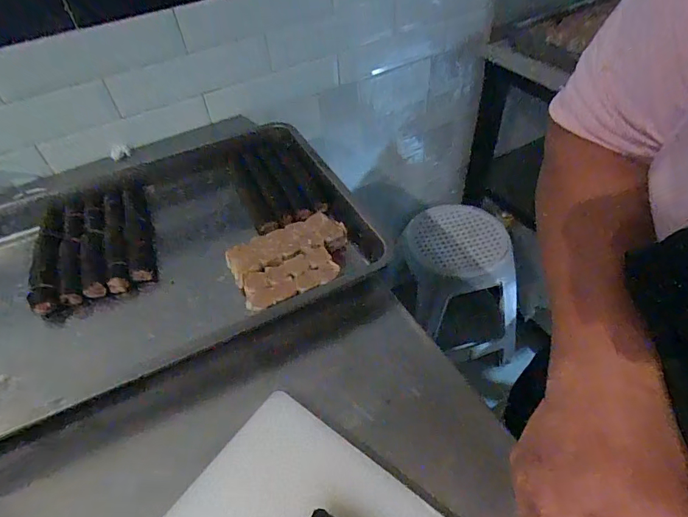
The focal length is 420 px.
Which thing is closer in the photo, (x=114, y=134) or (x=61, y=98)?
(x=61, y=98)

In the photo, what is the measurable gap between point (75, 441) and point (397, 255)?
386mm

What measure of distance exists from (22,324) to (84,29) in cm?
46.1

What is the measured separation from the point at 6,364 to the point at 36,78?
46.4cm

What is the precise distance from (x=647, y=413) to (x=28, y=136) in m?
0.894

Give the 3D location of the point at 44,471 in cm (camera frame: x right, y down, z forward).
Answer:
(-28.9, 20.5, 40.3)

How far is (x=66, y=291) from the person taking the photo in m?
0.533

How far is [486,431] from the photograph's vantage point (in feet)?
1.333

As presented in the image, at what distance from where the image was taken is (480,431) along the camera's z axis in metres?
0.407

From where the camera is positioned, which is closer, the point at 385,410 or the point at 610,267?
the point at 610,267

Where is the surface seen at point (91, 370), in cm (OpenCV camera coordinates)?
(-29.1, 12.9, 48.2)

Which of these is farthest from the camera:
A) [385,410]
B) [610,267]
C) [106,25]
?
[106,25]

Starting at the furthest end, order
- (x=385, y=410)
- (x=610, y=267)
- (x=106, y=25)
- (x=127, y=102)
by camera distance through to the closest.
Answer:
(x=127, y=102), (x=106, y=25), (x=385, y=410), (x=610, y=267)

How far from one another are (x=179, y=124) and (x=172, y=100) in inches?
2.46

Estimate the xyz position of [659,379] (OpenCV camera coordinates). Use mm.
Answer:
(177, 68, 235)

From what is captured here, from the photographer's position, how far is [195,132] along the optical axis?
871mm

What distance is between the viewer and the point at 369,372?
1.528ft

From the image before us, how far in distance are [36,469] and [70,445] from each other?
32mm

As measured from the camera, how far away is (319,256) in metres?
0.534

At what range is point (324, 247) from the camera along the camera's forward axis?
54.6cm

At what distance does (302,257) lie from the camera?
1.747 ft

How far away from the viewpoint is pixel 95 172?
0.771 m

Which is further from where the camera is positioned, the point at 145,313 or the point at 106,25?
the point at 106,25
